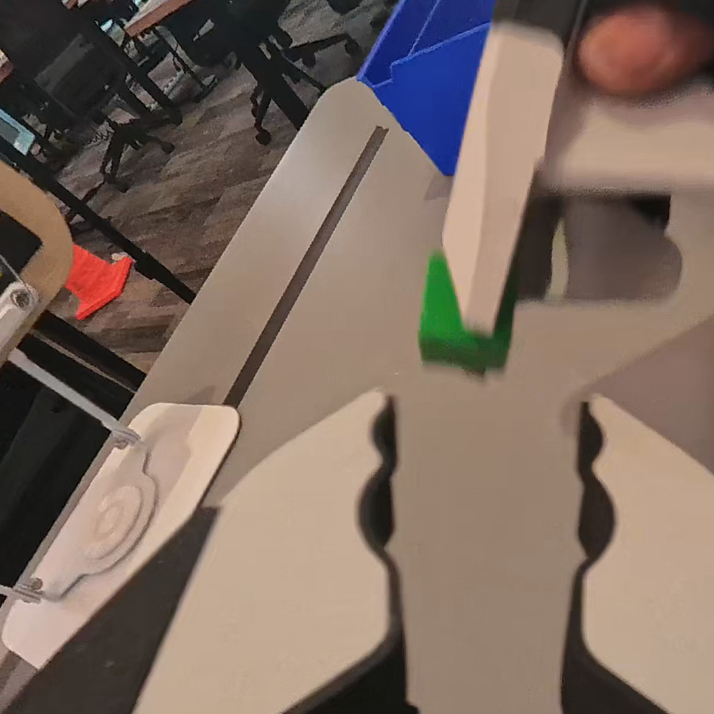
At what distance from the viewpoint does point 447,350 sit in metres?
0.136

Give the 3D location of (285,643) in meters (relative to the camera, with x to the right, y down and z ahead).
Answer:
(-0.008, 0.034, 0.071)

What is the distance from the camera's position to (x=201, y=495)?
1.562ft

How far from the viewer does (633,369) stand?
11.86 inches

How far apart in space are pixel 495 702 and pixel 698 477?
0.202m

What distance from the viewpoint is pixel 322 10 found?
164.34 inches

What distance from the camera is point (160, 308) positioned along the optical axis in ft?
9.733

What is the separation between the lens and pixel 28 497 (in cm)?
126.3

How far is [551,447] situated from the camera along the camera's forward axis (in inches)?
12.02

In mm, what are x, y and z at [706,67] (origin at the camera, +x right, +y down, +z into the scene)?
(73, -59, 122)

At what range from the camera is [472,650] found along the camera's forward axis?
26.4cm

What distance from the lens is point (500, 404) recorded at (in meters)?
0.347

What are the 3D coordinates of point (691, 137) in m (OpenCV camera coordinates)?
(0.068, -0.044, 0.119)
